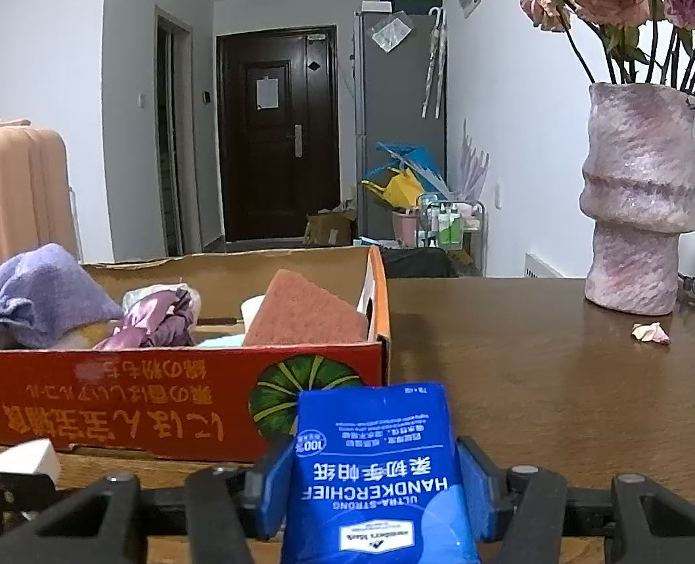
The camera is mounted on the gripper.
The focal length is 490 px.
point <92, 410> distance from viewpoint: 0.24 meters
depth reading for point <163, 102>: 3.54 meters
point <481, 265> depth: 2.04 meters
